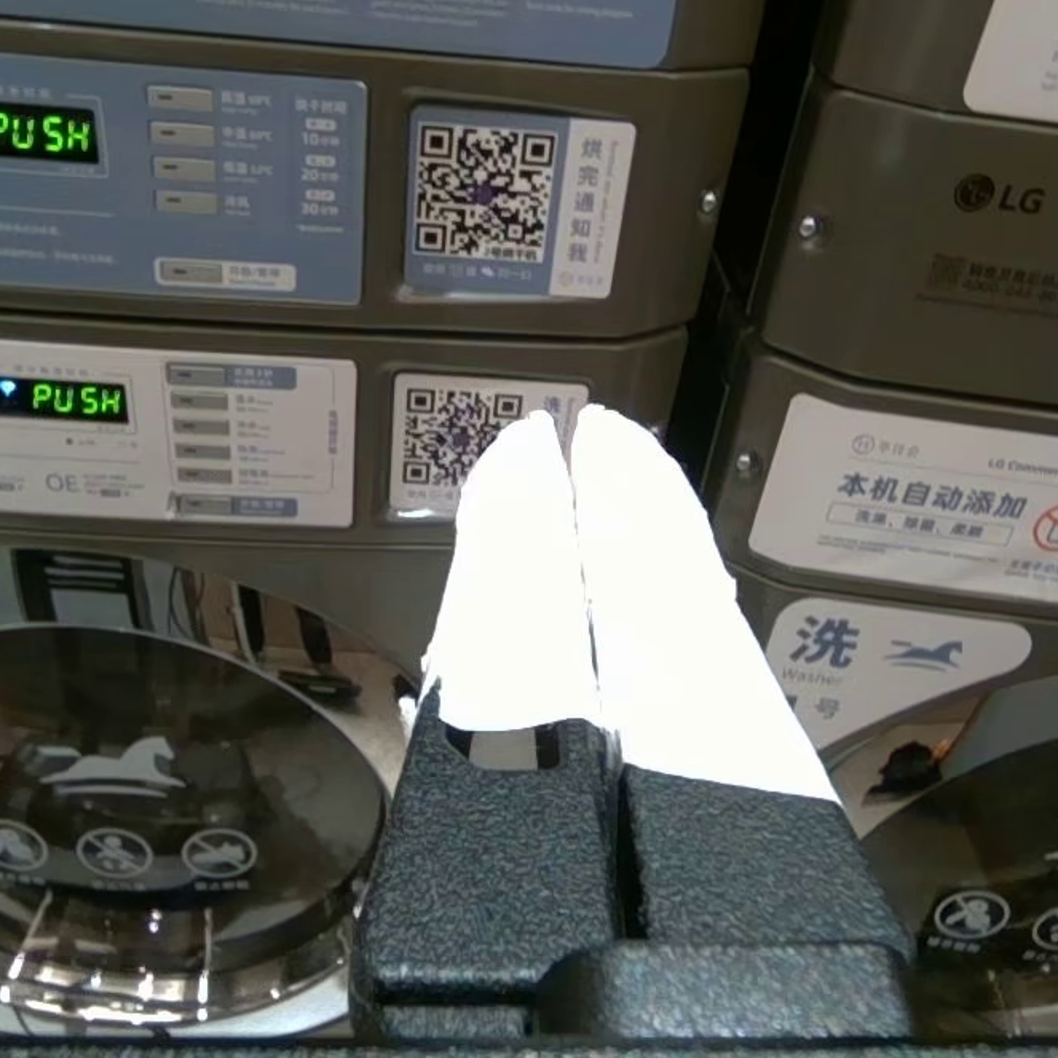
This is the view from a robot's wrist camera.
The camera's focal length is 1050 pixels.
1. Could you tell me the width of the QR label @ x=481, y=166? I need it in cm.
The QR label @ x=481, y=166: about 6.2 cm.
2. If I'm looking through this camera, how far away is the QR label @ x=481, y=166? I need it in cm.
I'd say 47.3 cm.
